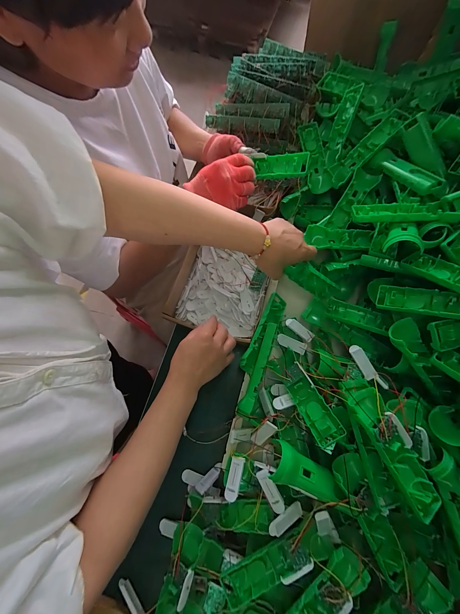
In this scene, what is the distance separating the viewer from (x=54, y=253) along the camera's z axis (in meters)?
0.239

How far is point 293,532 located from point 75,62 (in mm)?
603

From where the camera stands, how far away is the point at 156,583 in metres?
0.369

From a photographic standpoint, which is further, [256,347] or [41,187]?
[256,347]

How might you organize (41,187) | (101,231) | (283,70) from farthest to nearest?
(283,70) > (101,231) > (41,187)

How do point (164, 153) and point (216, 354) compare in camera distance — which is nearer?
point (216, 354)

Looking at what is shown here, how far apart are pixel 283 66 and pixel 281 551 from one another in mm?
838

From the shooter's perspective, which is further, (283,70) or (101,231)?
(283,70)

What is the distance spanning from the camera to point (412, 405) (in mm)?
339

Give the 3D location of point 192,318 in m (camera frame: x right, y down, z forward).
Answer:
(-0.075, 0.023, 0.487)

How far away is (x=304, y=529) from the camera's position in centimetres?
33.0

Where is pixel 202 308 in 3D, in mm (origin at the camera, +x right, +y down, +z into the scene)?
(-57, 3, 496)

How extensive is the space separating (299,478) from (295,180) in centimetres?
52.2

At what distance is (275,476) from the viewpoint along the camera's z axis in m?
0.317

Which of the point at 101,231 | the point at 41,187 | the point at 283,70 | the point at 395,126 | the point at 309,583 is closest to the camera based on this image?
the point at 41,187

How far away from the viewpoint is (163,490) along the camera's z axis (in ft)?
1.381

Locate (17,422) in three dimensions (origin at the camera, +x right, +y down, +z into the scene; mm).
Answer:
(-158, 86, 181)

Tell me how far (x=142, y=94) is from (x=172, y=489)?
2.085 feet

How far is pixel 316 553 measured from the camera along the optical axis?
32.8 centimetres

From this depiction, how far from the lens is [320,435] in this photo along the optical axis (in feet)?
1.128

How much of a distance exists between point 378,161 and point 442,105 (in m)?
0.164

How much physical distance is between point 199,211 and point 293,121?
1.373 ft

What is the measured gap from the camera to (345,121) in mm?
489
